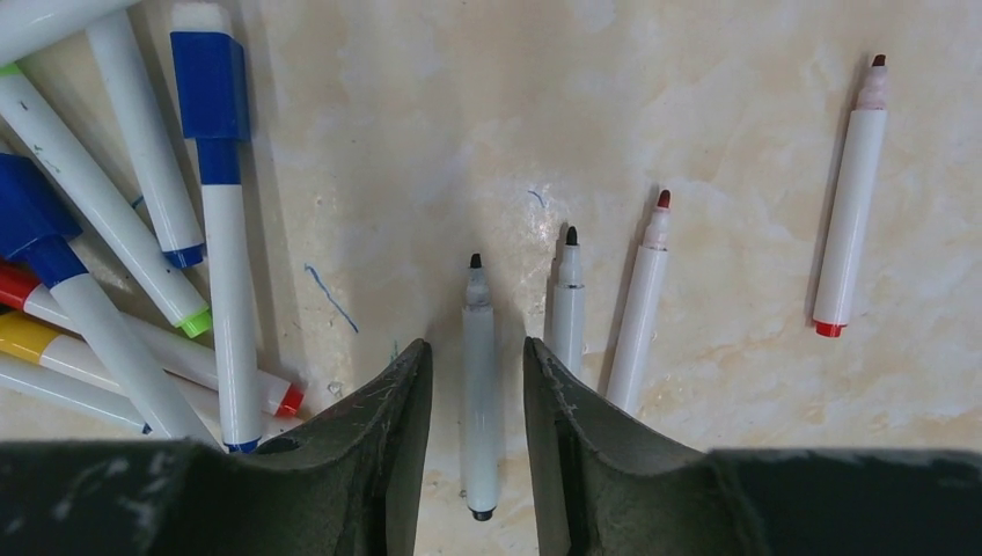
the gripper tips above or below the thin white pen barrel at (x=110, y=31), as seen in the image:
below
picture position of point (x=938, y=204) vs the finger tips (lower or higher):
higher
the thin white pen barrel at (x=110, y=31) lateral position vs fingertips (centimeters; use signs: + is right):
-8.3
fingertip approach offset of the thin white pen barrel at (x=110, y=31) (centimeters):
3.6
